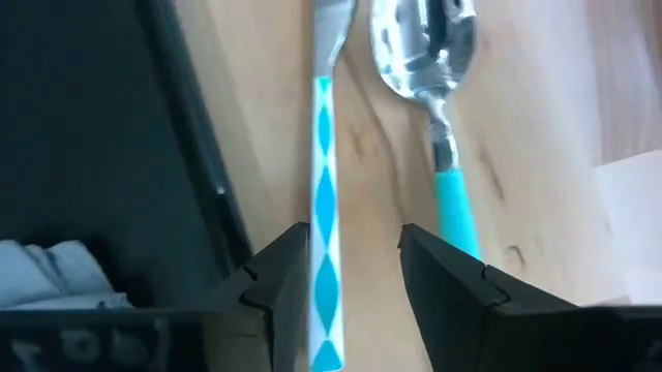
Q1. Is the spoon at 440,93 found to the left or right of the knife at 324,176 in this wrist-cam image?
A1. right

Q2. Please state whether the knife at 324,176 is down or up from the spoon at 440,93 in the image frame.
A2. down

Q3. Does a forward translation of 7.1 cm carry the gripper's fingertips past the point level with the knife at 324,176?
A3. yep

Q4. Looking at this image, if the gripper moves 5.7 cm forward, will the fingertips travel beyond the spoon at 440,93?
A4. yep

